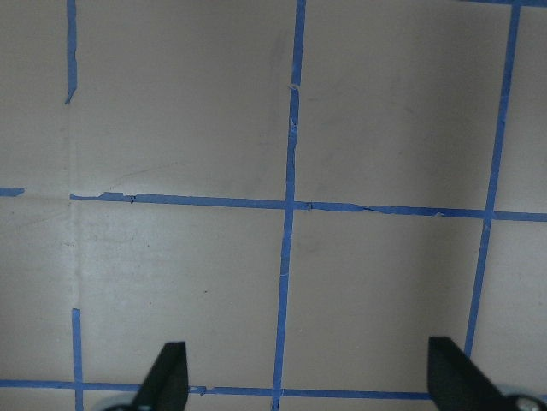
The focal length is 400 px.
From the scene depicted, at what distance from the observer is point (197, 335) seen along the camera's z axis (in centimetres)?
48.8

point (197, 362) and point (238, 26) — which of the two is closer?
point (238, 26)

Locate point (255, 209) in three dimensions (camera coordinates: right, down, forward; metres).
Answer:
(-0.023, 0.003, 0.461)

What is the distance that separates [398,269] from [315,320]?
119mm

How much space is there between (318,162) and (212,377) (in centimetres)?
29.8

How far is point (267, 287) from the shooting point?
48.0 centimetres

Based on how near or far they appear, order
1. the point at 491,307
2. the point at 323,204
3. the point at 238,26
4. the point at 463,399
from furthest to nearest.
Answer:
the point at 491,307 > the point at 323,204 > the point at 238,26 > the point at 463,399

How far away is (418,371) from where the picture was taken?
508 millimetres

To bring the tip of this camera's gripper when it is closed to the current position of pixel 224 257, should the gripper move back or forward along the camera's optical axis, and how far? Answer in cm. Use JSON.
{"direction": "forward", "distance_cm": 31.1}

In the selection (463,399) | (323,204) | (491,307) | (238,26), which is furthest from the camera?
(491,307)

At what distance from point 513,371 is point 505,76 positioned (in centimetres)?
36.9

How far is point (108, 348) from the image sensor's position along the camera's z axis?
486mm

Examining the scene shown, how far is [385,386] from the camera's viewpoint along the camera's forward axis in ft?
1.675

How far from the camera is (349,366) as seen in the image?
50.3 centimetres

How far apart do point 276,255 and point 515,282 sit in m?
0.298

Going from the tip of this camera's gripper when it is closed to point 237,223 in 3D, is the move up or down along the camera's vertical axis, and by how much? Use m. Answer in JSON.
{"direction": "up", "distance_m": 0.038}

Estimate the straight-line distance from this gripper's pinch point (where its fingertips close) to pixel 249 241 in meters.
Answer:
0.311

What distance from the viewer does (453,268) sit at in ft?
1.584

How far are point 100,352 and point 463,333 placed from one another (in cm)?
45.3

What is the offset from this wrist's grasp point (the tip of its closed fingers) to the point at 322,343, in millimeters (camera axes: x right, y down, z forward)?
(48, 113, 336)

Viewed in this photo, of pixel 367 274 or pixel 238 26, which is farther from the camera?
pixel 367 274

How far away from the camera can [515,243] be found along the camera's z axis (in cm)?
47.9

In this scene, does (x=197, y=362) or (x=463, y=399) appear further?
(x=197, y=362)

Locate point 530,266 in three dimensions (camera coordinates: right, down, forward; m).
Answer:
(0.314, 0.073, 0.486)

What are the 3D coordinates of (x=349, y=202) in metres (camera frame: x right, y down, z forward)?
(0.087, -0.005, 0.463)

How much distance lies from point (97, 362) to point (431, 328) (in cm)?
41.7

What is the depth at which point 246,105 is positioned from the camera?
1.436 feet
